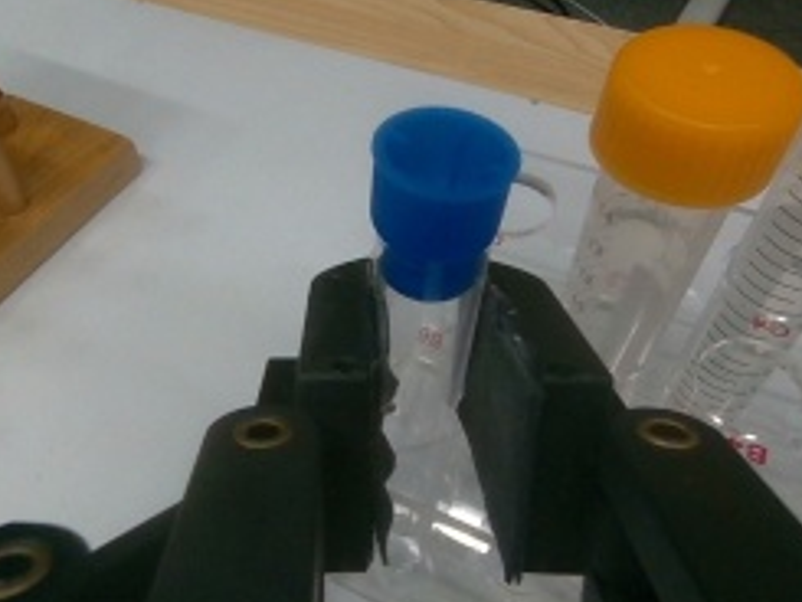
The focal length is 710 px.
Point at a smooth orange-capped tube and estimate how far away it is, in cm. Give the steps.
Pixel: (702, 99)
Edge pixels: (607, 86), (787, 146)
Span in the image = √((787 − 607)² + (146 − 86)²) = 190 px
Real span ≈ 2.0 cm
Depth = focal length × real span ÷ span in the image = 710 × 2.0 ÷ 190 = 7.5 cm
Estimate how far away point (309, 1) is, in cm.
37.4
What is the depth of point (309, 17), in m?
0.363
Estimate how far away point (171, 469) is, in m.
0.184
